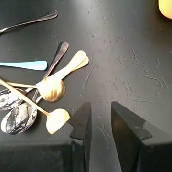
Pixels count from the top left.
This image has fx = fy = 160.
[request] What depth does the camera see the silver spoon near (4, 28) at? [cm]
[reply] I'd estimate 30.8 cm.
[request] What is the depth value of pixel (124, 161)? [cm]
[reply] 8.0 cm, roughly.
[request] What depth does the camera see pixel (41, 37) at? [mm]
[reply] I'd say 297 mm.
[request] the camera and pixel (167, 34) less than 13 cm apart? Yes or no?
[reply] No
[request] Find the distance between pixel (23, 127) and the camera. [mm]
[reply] Maybe 230 mm.
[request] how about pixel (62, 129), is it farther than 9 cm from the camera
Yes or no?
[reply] No
